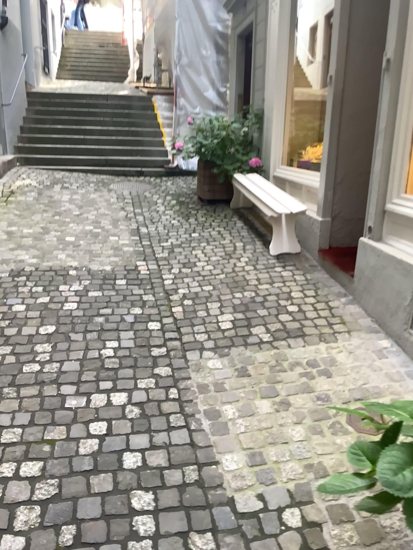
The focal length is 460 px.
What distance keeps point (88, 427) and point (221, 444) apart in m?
0.62

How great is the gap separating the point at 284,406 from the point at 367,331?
97 centimetres

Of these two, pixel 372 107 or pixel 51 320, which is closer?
pixel 51 320

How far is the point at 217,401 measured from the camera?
7.80 feet

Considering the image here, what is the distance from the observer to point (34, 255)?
4117 mm

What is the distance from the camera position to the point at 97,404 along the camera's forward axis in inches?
90.1

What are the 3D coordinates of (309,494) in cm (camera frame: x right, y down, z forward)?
(42, 90, 182)

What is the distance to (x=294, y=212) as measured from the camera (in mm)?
4371

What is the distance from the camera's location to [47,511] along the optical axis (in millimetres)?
1694

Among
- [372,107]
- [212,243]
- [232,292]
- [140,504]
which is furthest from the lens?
[212,243]

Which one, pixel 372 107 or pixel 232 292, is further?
pixel 372 107

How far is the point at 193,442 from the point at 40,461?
0.66m

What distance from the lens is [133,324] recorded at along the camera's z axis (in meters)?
3.08

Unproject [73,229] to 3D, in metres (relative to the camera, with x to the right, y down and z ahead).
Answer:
(-1.42, -0.42, 4.89)

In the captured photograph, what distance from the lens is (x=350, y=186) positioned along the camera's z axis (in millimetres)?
3930

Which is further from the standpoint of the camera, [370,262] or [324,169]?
[324,169]

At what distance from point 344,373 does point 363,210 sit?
186cm

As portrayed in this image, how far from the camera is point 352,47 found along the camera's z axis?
368cm

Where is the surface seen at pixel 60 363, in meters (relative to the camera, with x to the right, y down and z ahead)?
(-0.82, 0.53, 2.59)

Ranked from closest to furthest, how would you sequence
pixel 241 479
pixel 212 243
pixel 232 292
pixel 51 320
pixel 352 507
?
pixel 352 507, pixel 241 479, pixel 51 320, pixel 232 292, pixel 212 243

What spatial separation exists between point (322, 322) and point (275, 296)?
0.48 meters

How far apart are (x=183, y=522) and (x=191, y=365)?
106 centimetres

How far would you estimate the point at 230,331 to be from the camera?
3027 millimetres
